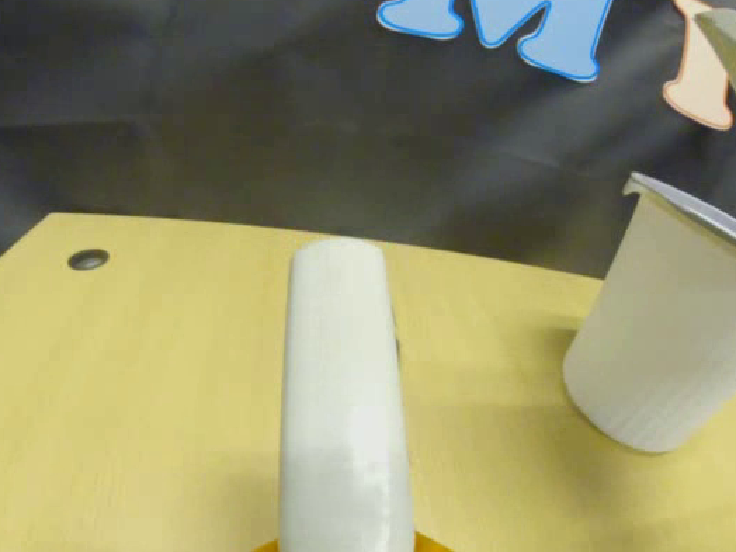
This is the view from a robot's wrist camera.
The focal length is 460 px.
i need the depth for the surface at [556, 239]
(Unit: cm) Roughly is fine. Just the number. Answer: 76
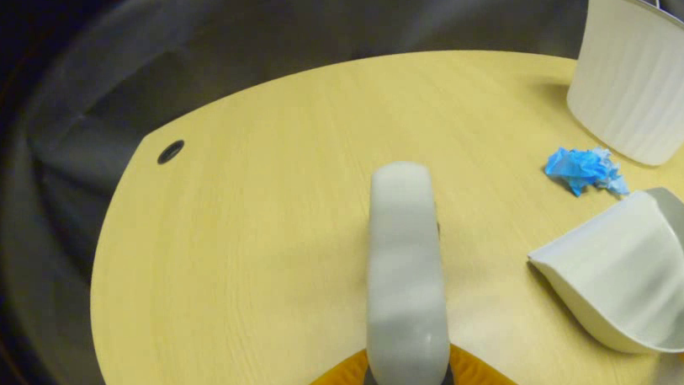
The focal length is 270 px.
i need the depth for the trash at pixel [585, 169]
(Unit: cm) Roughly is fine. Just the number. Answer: 18
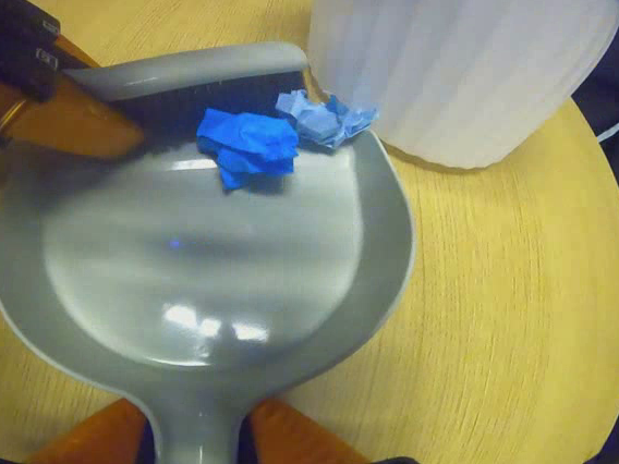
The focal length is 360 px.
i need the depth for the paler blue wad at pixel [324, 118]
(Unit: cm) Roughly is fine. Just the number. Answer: 18
